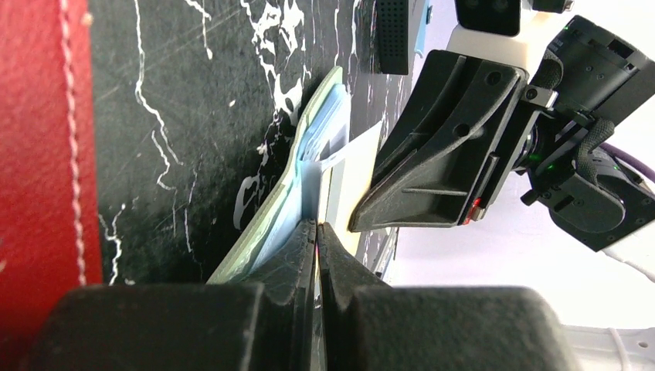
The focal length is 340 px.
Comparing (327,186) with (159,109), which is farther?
(327,186)

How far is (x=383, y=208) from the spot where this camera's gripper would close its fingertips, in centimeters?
5.5

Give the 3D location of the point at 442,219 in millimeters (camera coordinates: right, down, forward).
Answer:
(78, 20, 215)

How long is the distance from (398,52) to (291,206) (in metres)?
0.220

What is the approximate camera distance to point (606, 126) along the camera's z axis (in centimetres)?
22.5

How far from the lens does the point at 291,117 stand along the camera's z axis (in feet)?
0.499

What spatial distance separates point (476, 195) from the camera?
20.9 centimetres

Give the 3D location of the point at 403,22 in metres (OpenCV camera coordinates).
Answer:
(0.067, -0.135, 0.269)

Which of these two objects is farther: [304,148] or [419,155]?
[419,155]

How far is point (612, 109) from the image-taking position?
8.72 inches

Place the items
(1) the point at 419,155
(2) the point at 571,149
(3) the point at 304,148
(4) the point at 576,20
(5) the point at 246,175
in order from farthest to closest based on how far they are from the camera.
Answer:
1. (2) the point at 571,149
2. (4) the point at 576,20
3. (1) the point at 419,155
4. (3) the point at 304,148
5. (5) the point at 246,175

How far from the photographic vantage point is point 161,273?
0.090 metres

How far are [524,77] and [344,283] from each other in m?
0.173

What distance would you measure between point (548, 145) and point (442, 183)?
110 mm

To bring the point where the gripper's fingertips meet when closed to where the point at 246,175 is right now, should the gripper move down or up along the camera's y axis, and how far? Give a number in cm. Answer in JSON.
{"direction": "up", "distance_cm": 2.3}

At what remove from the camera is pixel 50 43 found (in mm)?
55

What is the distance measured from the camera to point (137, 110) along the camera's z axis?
75 mm

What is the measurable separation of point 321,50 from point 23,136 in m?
0.144

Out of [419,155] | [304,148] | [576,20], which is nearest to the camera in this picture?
[304,148]

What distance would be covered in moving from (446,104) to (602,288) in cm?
63.8

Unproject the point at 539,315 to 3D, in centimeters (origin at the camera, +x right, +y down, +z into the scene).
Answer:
(2.1, 1.2, 3.2)

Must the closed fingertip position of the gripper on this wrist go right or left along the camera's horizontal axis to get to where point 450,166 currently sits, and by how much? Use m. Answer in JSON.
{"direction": "right", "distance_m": 0.083}

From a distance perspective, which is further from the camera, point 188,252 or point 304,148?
point 304,148

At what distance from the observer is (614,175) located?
9.76 inches

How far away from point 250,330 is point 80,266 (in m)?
0.054

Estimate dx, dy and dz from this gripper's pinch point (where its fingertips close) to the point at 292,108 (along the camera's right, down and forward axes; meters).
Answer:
(-0.011, -0.054, 0.001)

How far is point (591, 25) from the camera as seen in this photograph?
217 mm
